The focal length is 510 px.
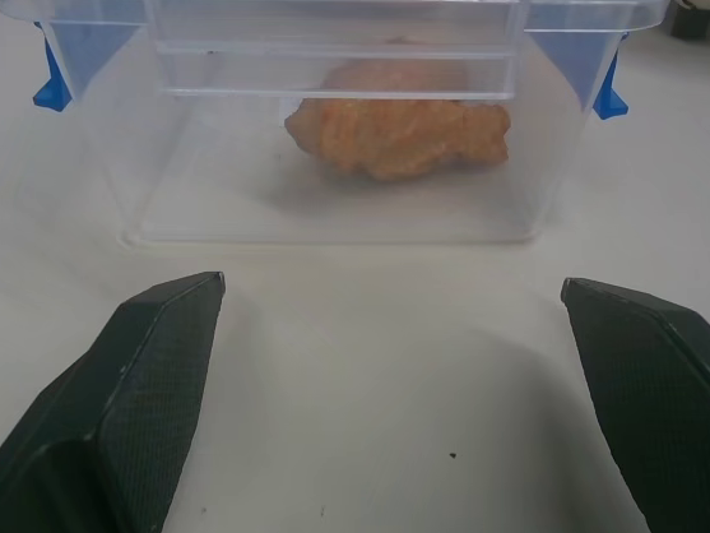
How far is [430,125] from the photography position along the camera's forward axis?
0.427ft

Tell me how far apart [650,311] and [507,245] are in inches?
2.68

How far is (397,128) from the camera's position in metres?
0.13

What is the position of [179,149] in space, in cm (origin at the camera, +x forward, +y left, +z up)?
(13.2, 4.6, 3.1)

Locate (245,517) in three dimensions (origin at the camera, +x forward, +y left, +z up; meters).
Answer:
(0.083, 0.018, -0.042)

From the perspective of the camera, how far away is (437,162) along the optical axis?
0.14 m

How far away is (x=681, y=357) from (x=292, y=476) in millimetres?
64

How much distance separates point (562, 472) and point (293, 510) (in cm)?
4.8

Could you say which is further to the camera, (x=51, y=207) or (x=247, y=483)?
(x=51, y=207)

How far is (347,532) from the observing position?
8.2cm

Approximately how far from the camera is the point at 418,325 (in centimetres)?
11.4

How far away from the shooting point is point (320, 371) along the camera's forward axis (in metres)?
0.10

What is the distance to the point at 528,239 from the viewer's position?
14.1cm

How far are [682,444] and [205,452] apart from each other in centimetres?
7.5

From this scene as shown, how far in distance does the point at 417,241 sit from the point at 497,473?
68 mm

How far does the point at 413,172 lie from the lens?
136 millimetres

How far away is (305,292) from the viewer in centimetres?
12.4

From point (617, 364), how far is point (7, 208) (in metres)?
0.16

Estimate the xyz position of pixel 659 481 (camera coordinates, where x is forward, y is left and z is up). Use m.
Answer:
(0.068, -0.042, -0.029)

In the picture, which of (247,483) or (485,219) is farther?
(485,219)
